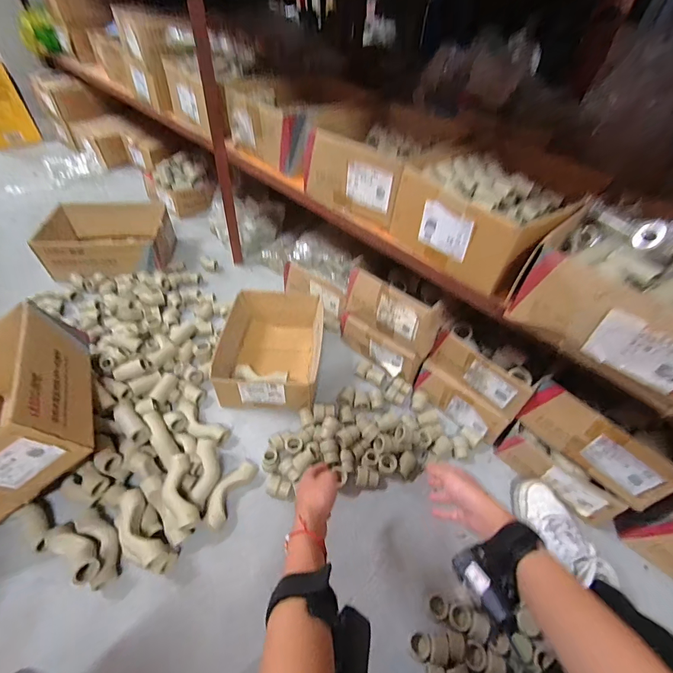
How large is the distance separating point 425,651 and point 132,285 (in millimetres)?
999

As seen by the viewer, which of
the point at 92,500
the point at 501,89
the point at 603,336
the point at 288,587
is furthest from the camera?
the point at 501,89

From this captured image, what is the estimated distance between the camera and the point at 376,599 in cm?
54.1

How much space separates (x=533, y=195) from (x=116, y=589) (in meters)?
0.919

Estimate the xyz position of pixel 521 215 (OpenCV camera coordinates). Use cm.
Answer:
(29.5, -19.3, 56.2)

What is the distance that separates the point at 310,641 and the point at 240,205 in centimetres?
116.5

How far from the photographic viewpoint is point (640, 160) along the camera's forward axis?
741 mm

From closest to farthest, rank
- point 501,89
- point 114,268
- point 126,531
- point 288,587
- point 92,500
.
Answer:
1. point 288,587
2. point 126,531
3. point 92,500
4. point 501,89
5. point 114,268

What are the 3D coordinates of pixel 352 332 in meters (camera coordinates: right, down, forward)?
(0.039, -0.009, 0.853)

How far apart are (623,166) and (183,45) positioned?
103.2cm

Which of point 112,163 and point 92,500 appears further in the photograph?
point 112,163

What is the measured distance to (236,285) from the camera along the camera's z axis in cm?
106.0

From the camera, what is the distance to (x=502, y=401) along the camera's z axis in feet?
2.129

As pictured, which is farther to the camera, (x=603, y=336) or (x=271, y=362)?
(x=271, y=362)

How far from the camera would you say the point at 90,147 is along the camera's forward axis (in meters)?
1.376

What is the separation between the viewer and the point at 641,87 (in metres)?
0.731

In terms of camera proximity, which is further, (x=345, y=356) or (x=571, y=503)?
(x=345, y=356)

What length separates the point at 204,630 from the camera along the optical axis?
50.3cm

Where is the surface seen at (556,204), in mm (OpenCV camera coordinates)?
(366, -219, 587)

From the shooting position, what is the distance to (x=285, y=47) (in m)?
0.869

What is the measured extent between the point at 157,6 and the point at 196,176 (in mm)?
611

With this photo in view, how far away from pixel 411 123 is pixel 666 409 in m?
0.711

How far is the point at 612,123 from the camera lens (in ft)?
2.665
